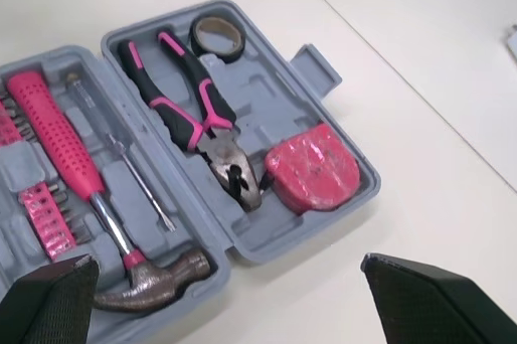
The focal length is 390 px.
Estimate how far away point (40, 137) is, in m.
0.25
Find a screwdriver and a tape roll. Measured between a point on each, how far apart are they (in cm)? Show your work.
Screwdriver: at (75, 88), depth ≈ 26.8 cm
Tape roll: at (216, 29), depth ≈ 31.1 cm
Difference in the image plane ≈ 11.6 cm
Depth difference = 31.1 − 26.8 = 4.3 cm
Total distance = √(difference in the image plane² + depth difference²) = √(11.6² + 4.3²) = 12.4 cm
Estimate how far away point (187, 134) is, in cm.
26.1
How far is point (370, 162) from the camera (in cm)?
29.3
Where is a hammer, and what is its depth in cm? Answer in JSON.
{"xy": [156, 286], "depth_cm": 21.7}
